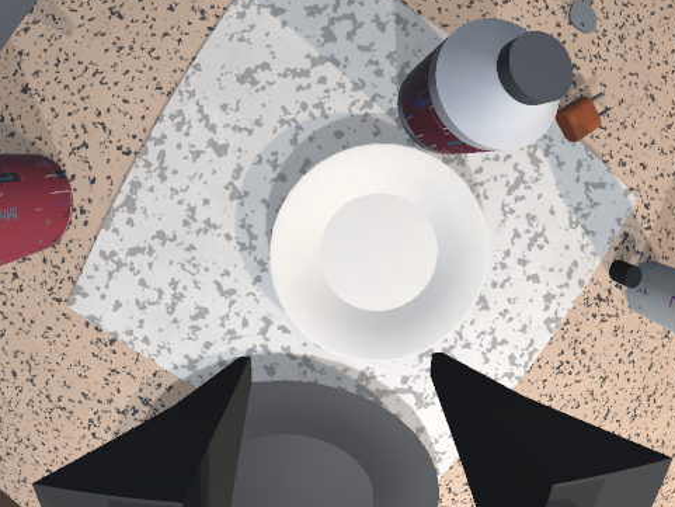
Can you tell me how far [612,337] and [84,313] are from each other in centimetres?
43.2

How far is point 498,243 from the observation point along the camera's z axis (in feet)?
1.06

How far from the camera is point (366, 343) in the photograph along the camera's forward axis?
31.5 cm

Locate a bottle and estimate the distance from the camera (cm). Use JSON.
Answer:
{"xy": [486, 89], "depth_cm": 18.7}

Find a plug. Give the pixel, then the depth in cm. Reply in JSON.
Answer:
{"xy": [580, 118], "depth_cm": 29.1}

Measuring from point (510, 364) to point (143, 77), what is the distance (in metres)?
0.35

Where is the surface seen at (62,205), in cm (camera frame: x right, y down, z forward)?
(-19.0, -3.6, 28.2)

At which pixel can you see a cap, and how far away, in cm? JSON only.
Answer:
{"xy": [625, 273], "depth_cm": 31.3}

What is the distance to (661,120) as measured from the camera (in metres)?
0.32

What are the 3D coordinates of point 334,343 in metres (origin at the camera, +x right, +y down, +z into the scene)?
(-0.002, 0.061, 0.310)

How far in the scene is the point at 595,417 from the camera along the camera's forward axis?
1.182 ft

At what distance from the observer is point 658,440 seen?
37.3cm

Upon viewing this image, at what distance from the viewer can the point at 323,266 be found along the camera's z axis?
315mm

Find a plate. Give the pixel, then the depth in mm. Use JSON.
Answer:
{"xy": [379, 253], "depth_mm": 315}

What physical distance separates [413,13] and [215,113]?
153 mm

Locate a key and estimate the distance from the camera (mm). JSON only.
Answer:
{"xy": [584, 11], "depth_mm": 294}

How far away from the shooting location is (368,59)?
29.5 cm

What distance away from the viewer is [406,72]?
0.30m

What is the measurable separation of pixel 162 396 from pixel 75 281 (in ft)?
0.37
